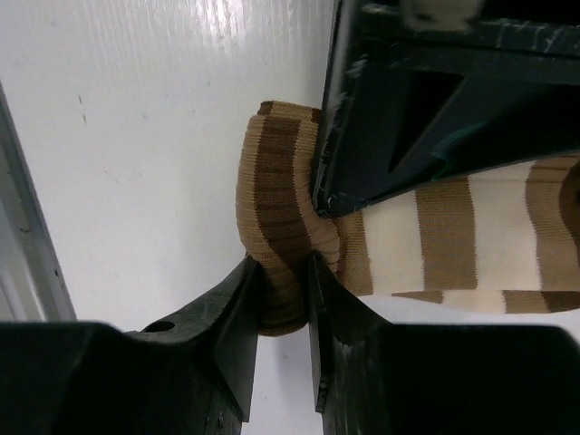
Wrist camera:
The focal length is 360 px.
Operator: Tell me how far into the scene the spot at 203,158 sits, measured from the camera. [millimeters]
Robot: about 155 millimeters
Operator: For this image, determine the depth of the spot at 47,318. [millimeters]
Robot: about 188 millimeters
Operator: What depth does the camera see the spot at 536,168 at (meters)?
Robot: about 0.144 meters
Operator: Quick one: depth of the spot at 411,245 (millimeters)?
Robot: about 151 millimeters
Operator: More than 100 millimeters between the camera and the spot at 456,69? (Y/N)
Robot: N
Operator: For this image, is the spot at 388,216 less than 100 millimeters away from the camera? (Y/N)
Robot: N
